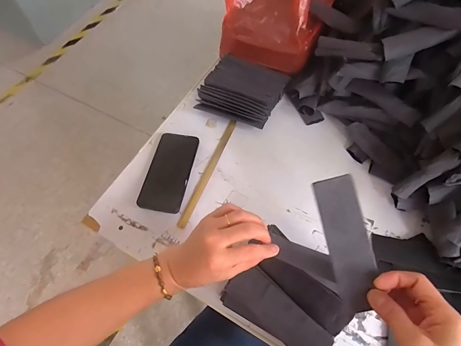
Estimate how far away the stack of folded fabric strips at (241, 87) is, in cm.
63.1
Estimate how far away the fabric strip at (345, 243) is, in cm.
33.1
